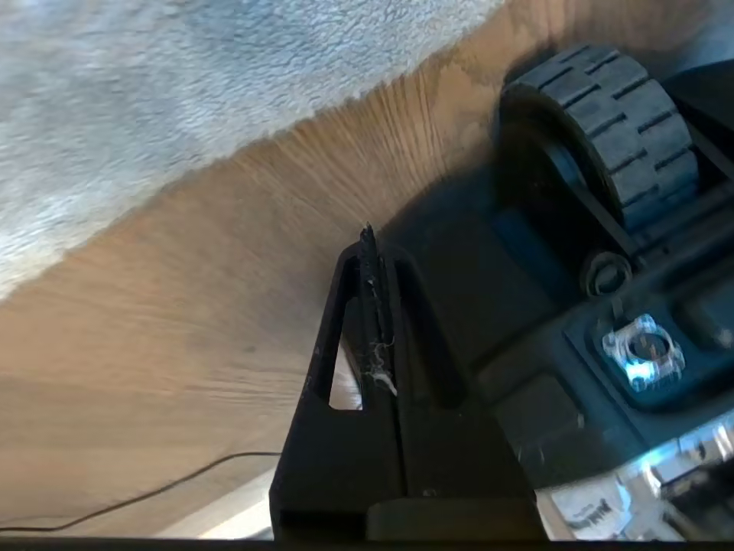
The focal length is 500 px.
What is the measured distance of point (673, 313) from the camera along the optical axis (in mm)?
260

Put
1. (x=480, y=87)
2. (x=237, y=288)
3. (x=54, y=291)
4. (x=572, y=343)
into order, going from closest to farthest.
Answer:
(x=572, y=343)
(x=54, y=291)
(x=480, y=87)
(x=237, y=288)

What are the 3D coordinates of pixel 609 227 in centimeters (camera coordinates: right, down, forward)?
(14.4, -2.8, 30.6)

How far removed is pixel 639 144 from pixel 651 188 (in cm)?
2.7

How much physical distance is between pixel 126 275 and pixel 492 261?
0.269 meters

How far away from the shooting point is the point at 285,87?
0.270 meters

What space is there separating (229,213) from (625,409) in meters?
0.273

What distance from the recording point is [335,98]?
31.3cm

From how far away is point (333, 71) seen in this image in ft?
0.921

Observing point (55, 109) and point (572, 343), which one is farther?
point (572, 343)

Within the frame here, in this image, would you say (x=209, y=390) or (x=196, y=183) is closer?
(x=196, y=183)

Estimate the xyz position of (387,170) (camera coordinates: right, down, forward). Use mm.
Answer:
(16, -86, 415)

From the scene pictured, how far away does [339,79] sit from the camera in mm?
292

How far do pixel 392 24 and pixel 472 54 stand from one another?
0.090 meters

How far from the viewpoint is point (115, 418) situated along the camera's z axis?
554 mm

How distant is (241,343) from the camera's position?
1.774 ft

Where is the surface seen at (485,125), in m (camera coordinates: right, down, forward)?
(0.099, -0.126, 0.426)

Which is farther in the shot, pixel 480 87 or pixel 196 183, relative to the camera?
pixel 480 87

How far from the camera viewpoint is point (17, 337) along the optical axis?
0.347 m

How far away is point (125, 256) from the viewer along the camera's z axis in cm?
33.3

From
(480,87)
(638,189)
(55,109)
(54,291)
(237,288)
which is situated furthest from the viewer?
(237,288)

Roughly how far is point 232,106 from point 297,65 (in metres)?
0.041

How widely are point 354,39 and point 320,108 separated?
0.054 m
